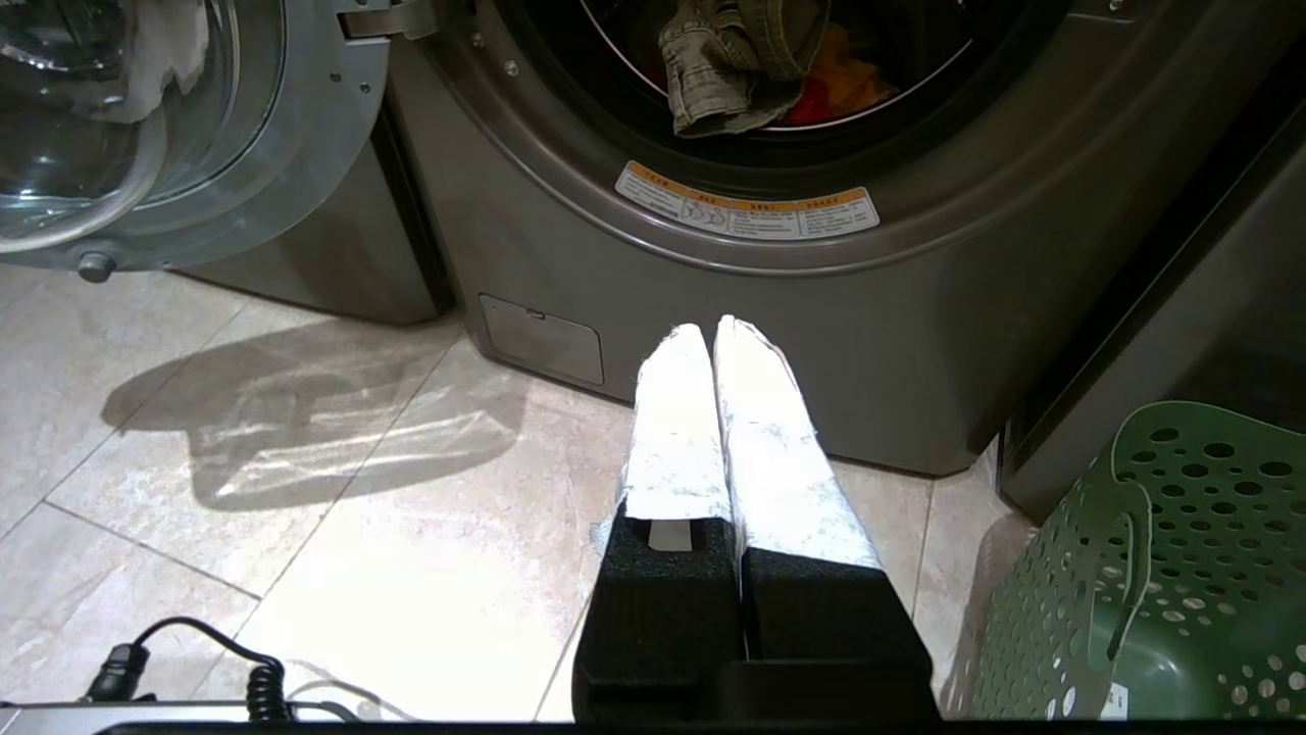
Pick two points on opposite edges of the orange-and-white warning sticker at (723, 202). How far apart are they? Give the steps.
True size ≈ 23.8 cm
Edges: (618, 191), (878, 220)
Size in the image = √((878 − 618)² + (220 − 191)²) = 262 px
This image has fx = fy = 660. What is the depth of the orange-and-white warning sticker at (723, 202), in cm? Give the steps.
Depth = focal length × true size ÷ size in the image = 660 × 23.8 ÷ 262 = 60.0 cm
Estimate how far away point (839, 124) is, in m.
0.61
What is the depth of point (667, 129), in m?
0.61
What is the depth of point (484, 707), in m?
0.65
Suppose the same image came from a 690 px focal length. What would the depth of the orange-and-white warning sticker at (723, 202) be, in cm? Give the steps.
Depth = focal length × true size ÷ size in the image = 690 × 23.8 ÷ 262 = 62.7 cm
